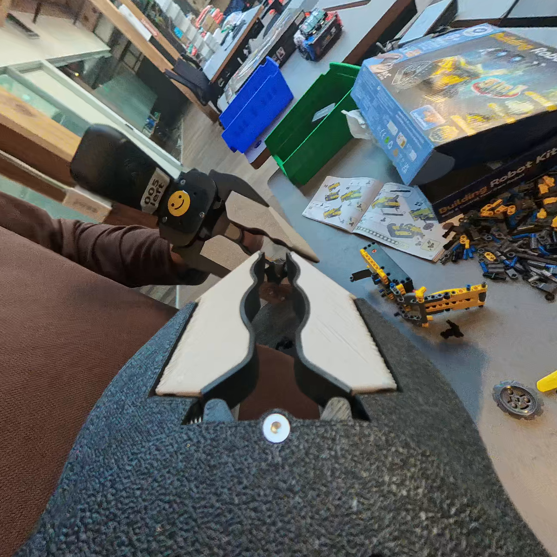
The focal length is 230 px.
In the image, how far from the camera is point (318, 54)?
0.790 meters

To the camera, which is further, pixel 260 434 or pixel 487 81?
pixel 487 81

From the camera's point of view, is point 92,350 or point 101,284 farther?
point 101,284

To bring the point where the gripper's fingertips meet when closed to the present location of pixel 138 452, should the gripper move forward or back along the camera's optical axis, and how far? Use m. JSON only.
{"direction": "back", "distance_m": 0.104}

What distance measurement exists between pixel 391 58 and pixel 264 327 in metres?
1.357

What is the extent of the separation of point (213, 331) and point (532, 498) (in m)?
0.383

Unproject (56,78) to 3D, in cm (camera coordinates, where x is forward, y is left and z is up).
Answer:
(376.1, 357.8, 321.9)

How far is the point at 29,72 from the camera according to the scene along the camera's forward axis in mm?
3356

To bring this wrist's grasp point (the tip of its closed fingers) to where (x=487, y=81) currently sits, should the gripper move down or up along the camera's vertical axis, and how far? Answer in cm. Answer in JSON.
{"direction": "up", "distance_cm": 26.1}

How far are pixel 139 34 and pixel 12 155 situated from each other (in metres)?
4.833

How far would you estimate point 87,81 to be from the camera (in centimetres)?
459.2

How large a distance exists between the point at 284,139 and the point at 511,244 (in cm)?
67.9

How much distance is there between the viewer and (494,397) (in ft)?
0.916

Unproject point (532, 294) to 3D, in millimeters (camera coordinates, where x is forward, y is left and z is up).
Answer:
(296, -322, -21)

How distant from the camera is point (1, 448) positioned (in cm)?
13.9

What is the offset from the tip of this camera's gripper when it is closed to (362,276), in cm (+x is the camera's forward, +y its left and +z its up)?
(26.7, -15.2, -1.1)

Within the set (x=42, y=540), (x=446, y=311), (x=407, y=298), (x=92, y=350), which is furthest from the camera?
(x=446, y=311)

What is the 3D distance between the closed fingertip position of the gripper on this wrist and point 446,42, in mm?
565

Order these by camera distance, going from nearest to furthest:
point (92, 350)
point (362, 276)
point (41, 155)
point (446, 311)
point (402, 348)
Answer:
point (402, 348)
point (92, 350)
point (446, 311)
point (362, 276)
point (41, 155)

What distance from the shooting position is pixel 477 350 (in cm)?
31.0

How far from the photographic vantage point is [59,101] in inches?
128.41

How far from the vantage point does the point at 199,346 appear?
75 mm

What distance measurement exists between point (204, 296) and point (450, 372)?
1.199 feet

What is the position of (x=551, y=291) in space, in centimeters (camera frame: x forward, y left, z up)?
(28.4, -33.1, -1.6)

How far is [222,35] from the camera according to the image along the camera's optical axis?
2895 mm

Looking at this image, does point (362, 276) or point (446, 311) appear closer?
point (446, 311)

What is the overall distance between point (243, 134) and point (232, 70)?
250.8 centimetres
